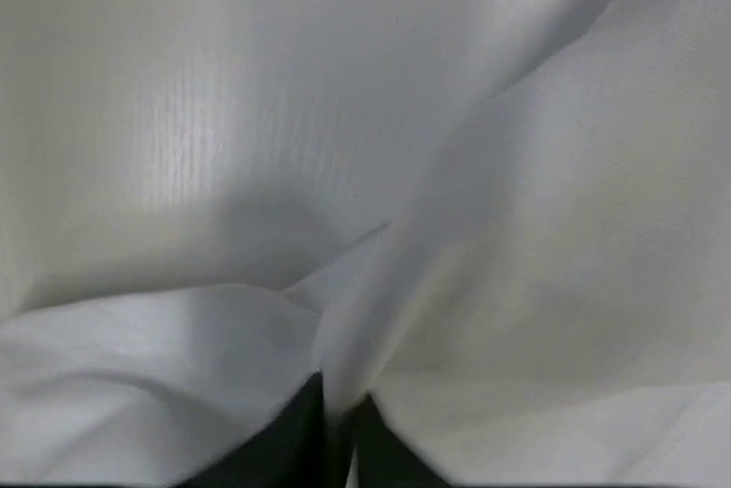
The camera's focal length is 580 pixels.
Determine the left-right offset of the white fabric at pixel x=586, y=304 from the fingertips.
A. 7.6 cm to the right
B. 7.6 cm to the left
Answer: A.
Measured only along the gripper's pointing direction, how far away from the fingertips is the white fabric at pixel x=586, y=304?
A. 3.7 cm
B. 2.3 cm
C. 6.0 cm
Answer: A.
